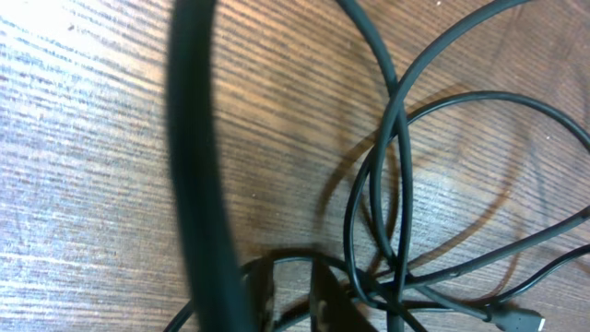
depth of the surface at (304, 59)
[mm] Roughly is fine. 101
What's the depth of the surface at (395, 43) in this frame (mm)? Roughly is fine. 110
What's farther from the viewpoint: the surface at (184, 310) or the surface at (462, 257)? surface at (462, 257)
